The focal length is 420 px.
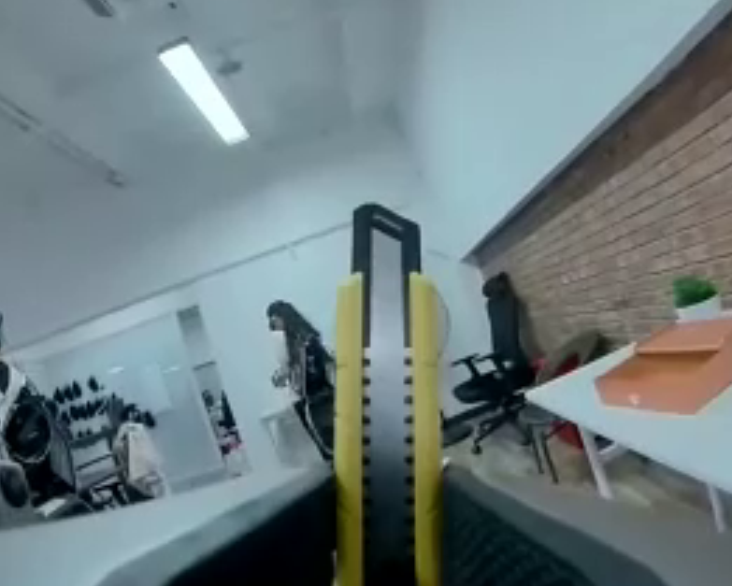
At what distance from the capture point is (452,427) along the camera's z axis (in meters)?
3.516

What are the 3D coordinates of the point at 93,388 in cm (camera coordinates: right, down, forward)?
(-378.3, 136.9, 534.7)

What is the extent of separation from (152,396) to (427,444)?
240.59 inches

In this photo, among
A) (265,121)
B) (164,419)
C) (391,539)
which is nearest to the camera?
(391,539)

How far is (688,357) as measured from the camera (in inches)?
26.64

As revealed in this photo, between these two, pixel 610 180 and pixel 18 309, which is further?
pixel 18 309

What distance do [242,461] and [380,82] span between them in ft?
12.193

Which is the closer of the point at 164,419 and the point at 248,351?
the point at 248,351

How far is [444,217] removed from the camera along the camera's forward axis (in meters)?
3.694

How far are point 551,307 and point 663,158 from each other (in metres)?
1.457

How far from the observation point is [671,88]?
994 mm

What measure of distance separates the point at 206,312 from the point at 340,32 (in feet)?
8.852

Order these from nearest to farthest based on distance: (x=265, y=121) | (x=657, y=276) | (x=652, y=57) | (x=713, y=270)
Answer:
(x=652, y=57) < (x=713, y=270) < (x=657, y=276) < (x=265, y=121)

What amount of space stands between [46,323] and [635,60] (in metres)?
5.108

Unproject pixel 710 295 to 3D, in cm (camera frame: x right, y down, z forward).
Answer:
(78.2, 1.9, 79.6)

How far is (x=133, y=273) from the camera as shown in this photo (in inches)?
154.10

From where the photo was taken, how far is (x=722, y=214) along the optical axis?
3.247ft

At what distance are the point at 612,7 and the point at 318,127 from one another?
11.252 feet

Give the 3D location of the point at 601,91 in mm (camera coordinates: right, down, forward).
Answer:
(749, -637, 1142)

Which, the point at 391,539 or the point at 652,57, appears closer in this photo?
the point at 391,539

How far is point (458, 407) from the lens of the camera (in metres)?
3.552

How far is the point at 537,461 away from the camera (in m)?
2.340

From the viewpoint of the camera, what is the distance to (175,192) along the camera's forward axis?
398.9 cm
